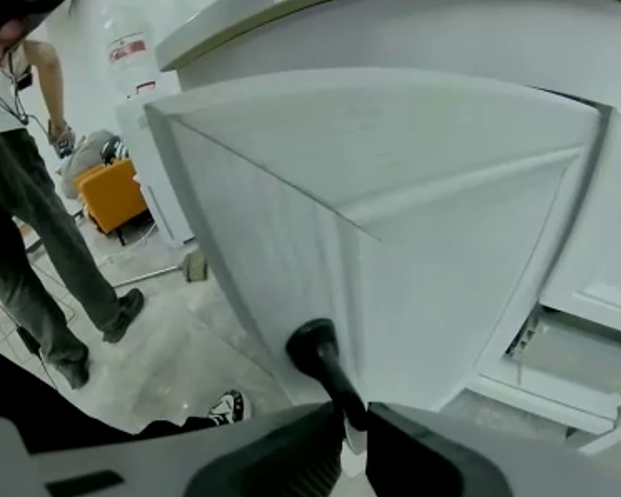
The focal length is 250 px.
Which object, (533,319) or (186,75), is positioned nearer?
(533,319)

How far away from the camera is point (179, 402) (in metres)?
0.661

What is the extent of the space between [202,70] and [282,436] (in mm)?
521

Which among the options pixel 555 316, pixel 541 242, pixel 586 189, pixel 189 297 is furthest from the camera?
pixel 189 297

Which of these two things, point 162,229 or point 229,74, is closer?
point 229,74

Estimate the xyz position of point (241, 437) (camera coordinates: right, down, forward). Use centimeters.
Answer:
(-2.5, 5.9, 6.8)

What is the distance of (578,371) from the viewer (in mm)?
235

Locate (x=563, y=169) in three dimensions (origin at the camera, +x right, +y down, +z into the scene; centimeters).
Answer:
(21.8, -8.1, 15.5)

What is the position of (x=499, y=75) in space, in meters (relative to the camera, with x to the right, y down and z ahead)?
(0.154, -0.158, 0.162)

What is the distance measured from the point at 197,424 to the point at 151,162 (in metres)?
1.290

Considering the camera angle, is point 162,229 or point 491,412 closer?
point 491,412

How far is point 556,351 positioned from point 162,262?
166.8 cm

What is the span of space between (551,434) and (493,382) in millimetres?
309

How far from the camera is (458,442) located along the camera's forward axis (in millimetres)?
55

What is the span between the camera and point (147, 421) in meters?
0.621

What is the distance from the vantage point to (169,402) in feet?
2.187

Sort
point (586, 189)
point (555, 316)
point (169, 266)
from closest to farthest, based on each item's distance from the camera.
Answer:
point (586, 189) < point (555, 316) < point (169, 266)

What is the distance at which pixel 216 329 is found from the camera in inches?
34.74

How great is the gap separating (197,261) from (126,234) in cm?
108.4

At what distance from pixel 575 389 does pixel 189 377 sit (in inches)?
39.44

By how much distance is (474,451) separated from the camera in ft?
0.160

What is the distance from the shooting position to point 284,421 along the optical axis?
0.080 meters

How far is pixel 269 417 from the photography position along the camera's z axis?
0.083 meters
